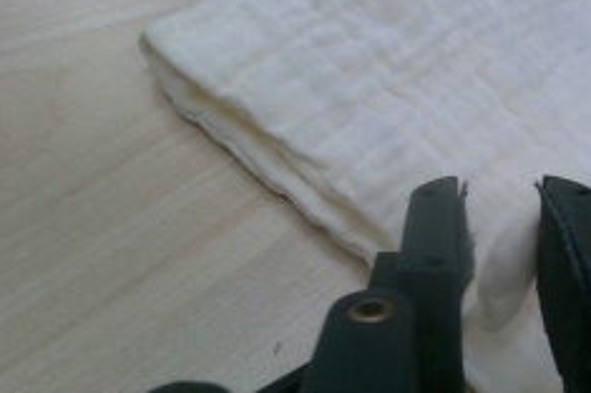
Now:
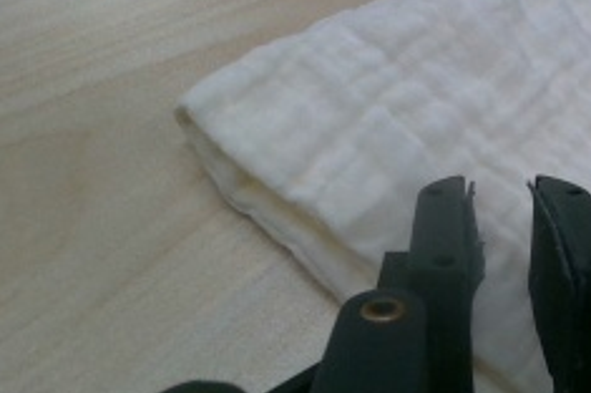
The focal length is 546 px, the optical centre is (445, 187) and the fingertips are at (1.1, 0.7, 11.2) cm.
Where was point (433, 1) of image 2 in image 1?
out of view
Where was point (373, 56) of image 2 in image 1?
[301, 3]
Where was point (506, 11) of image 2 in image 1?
out of view
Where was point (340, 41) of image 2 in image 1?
out of view
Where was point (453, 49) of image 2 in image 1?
[367, 2]
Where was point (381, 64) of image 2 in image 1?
[307, 9]
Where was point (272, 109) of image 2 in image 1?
[213, 36]
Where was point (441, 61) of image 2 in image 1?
[356, 10]
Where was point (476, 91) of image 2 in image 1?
[384, 35]
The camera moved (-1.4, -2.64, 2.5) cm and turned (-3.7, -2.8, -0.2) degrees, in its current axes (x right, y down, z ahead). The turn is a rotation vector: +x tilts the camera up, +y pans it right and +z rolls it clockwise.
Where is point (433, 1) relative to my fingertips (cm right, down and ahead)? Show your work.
Match in image 1: out of view, so can't triangulate
Estimated depth ≈ 13.6 cm
Right of the camera = (x − centre x) × depth ÷ focal length = (433 − 445) × 13.6 ÷ 546 = -0.3 cm
Down from the camera = (y − centre y) × depth ÷ focal length = (1 − 187) × 13.6 ÷ 546 = -4.6 cm
Offset = (right, down, depth) − fingertips = (-0.3, -4.6, 13.6) − (1.1, 0.7, 11.2) = (-1.4, -5.3, 2.4) cm
Is that point where the fingertips would close? no
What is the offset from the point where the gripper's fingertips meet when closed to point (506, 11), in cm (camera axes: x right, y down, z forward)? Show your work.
Match in image 1: out of view, so can't triangulate
Estimated depth ≈ 14.5 cm
Right of the camera = (x − centre x) × depth ÷ focal length = (506 − 445) × 14.5 ÷ 546 = 1.6 cm
Down from the camera = (y − centre y) × depth ÷ focal length = (11 − 187) × 14.5 ÷ 546 = -4.7 cm
Offset = (right, down, depth) − fingertips = (1.6, -4.7, 14.5) − (1.1, 0.7, 11.2) = (0.5, -5.4, 3.3) cm
Is that point where the fingertips would close? no
